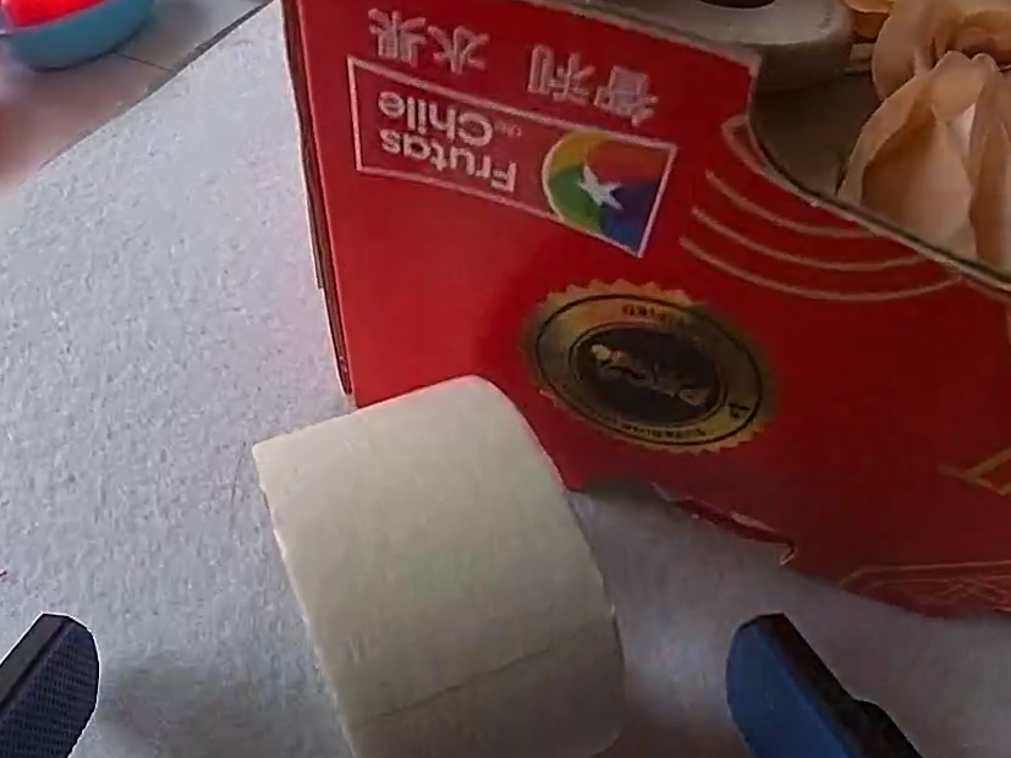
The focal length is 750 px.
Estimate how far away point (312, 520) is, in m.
0.071
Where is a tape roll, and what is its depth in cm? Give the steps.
Pixel: (432, 547)
Edge pixels: (312, 643), (588, 546)
Apparent span = √((588 - 312)² + (643 - 546)²) = 293 px
Physical span ≈ 2.7 cm
Depth = focal length · physical span / apparent span = 750 · 2.7 / 293 = 6.9 cm
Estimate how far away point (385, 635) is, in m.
0.066
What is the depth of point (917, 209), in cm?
10.1
